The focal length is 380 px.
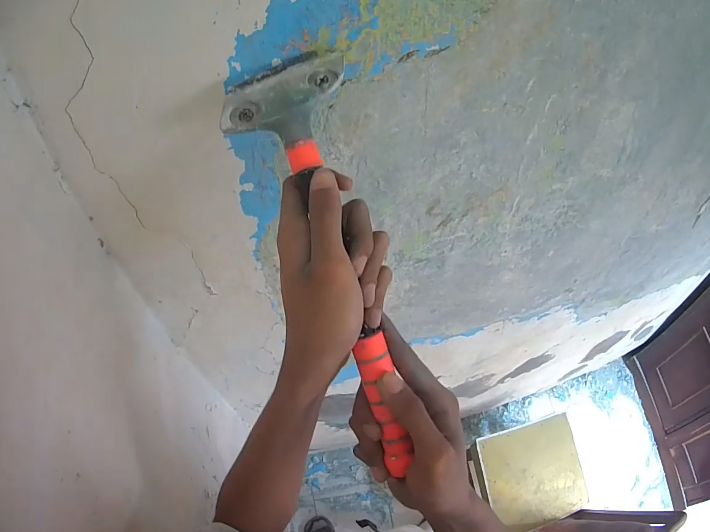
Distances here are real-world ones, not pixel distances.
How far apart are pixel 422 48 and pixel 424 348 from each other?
60.0 cm

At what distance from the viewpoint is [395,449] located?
248 millimetres

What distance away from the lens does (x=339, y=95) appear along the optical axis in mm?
294

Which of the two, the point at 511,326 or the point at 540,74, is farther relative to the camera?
the point at 511,326

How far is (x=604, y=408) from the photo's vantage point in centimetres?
161.1

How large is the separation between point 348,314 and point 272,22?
0.701 feet

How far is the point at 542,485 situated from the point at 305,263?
1312mm

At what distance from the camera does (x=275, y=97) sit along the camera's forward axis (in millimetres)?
242

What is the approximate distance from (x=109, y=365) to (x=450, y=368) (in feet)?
2.484

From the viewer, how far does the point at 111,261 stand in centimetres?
37.1

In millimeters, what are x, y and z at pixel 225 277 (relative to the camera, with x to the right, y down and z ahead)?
(-158, 15, 443)

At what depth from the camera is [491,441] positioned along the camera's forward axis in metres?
1.139

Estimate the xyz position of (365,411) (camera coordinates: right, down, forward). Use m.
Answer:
(0.009, 0.103, 0.254)

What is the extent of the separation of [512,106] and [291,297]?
11.22 inches

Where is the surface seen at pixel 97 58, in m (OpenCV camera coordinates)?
(-0.190, -0.158, 0.203)

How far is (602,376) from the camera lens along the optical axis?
1.687 m

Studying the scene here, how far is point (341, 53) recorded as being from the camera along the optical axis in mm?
254

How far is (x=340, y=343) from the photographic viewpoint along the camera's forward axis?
23.1cm

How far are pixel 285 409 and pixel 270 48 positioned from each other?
0.268 m

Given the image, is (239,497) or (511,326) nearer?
(239,497)
